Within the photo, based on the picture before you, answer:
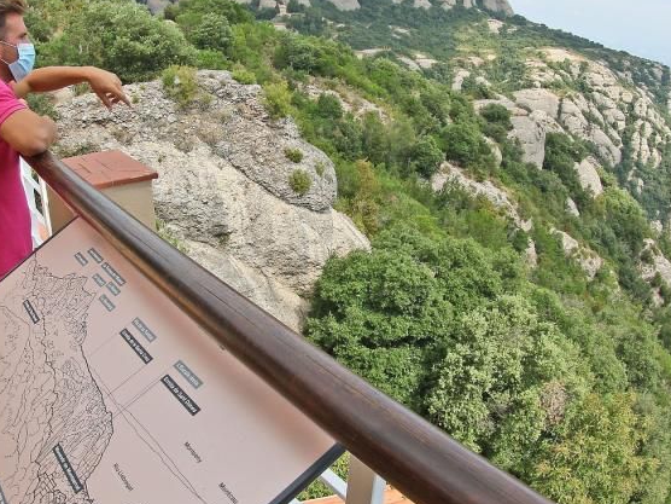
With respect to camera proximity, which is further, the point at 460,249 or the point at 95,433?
the point at 460,249

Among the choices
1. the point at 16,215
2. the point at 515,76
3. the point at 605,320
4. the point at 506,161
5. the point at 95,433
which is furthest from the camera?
the point at 515,76

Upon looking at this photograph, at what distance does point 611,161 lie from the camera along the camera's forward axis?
5065 centimetres

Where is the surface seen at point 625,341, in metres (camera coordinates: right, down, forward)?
(8.24, 2.55, 18.83)

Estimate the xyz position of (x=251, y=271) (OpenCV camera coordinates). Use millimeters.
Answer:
(-1528, 352, 11849)

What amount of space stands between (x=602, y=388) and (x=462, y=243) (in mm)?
4407

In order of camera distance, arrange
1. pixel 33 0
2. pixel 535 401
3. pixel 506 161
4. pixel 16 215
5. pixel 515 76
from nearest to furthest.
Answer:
pixel 16 215 < pixel 535 401 < pixel 33 0 < pixel 506 161 < pixel 515 76

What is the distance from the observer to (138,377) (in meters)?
1.16

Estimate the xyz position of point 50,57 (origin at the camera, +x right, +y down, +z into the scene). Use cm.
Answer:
(-564, -383, 1288)

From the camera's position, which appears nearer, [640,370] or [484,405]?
[484,405]

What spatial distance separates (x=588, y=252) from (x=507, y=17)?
59904 millimetres

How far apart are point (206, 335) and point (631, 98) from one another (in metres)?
67.7

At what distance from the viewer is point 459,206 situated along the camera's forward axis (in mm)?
22442

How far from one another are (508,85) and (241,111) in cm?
4445

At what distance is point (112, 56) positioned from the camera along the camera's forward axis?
12.5 metres

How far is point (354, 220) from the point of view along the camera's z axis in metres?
15.5

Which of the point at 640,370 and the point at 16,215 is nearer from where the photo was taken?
the point at 16,215

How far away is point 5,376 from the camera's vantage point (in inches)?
56.9

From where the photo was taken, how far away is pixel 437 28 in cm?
6746

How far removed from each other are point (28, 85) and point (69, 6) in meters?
19.1

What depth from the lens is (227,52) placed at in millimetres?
18326

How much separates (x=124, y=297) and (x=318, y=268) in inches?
444

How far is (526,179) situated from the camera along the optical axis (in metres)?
32.1
